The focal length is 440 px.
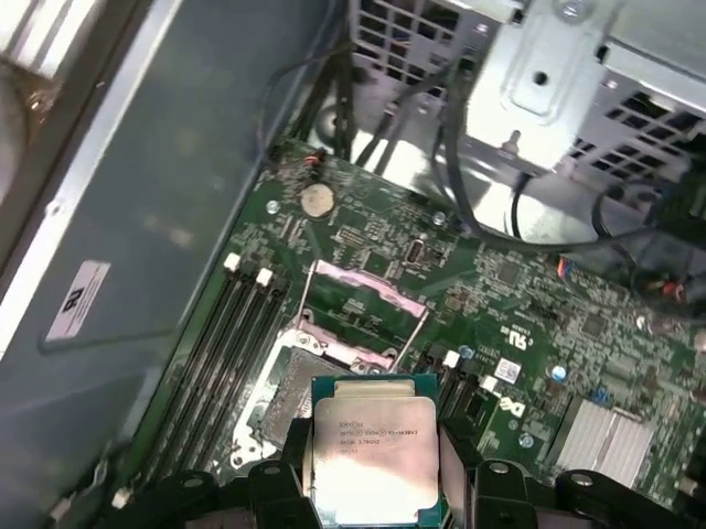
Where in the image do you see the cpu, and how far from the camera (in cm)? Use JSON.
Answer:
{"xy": [375, 452], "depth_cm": 15.2}

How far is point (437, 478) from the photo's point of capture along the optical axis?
0.153 meters

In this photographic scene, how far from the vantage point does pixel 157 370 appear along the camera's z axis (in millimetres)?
254

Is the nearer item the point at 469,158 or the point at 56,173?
the point at 56,173

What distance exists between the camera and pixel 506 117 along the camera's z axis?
0.606 feet

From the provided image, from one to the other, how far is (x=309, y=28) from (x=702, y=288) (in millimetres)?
272

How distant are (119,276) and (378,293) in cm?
14.1

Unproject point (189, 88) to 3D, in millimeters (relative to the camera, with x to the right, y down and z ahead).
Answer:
(-60, -67, 161)

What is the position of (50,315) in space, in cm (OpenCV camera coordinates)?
(-10.0, 1.6, 14.5)

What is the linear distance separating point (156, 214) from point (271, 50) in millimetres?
101

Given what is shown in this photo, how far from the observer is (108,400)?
215mm

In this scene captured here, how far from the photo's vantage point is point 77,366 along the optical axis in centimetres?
17.5

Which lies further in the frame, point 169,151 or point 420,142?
point 420,142

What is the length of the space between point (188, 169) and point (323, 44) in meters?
0.136

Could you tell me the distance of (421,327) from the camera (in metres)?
0.261

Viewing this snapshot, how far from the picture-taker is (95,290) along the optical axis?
0.163 meters

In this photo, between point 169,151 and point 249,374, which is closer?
point 169,151

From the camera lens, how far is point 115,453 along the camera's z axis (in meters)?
0.252
